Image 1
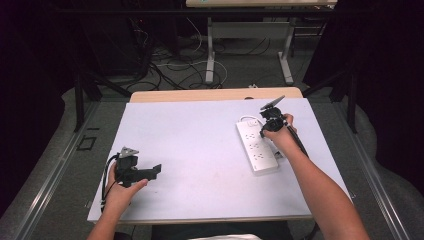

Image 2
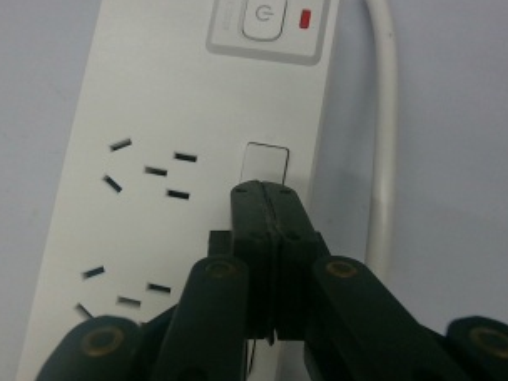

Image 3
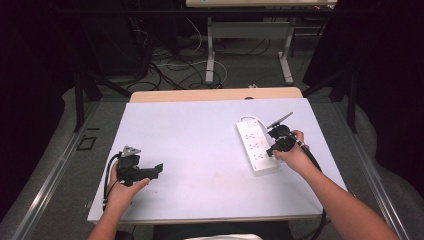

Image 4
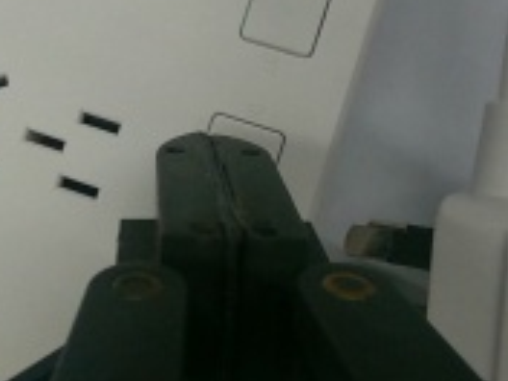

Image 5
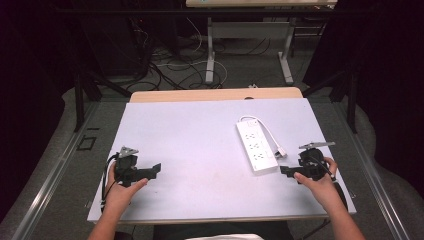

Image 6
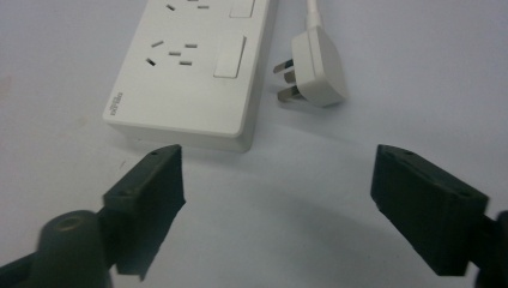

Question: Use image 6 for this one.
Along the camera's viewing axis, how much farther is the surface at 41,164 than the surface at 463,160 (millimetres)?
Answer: 41 millimeters

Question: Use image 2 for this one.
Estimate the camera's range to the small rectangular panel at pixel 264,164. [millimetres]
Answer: 119 millimeters

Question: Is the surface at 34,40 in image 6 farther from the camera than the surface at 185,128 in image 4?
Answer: yep

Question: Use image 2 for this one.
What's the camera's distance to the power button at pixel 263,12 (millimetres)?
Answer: 121 millimeters

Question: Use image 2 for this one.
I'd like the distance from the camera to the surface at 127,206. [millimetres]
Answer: 120 millimeters

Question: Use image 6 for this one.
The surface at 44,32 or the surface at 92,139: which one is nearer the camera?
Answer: the surface at 92,139

